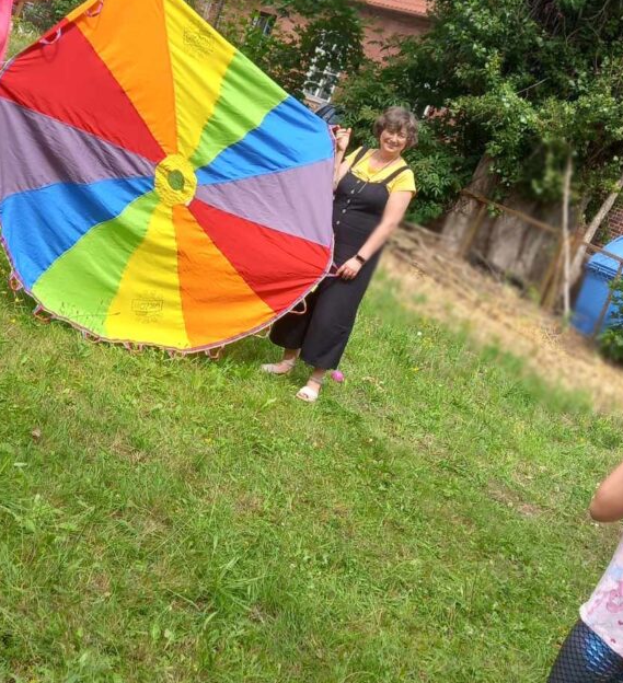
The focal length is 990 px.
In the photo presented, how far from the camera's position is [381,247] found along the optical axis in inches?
77.4

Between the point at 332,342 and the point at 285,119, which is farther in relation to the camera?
the point at 332,342

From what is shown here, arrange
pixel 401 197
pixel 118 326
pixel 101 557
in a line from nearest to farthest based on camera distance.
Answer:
pixel 401 197 → pixel 101 557 → pixel 118 326

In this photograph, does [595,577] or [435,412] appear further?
[595,577]

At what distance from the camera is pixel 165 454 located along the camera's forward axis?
4.25m

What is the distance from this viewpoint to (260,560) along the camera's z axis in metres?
3.82

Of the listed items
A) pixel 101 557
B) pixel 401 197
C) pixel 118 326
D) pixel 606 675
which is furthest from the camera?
pixel 118 326

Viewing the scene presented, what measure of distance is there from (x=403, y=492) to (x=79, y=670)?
92.0 inches

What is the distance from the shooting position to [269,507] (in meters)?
4.23

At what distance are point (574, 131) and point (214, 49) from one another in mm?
2918

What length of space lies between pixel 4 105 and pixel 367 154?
100 inches

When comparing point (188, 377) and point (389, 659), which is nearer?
point (389, 659)

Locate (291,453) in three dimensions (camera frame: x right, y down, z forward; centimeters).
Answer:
(-10, 54, 476)

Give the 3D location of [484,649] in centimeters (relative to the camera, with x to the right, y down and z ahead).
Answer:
(71, 126, 405)

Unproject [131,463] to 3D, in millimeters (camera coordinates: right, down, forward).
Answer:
(-744, 506, 4084)

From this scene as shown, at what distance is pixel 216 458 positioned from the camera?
4.40m

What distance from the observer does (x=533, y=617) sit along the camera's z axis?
4.43m

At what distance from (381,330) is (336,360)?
2483 mm

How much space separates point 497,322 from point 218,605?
7.60 feet

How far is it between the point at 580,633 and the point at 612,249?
5.81 feet

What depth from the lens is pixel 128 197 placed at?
441 cm

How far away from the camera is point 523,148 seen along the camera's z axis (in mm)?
1570

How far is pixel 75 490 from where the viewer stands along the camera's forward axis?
146 inches
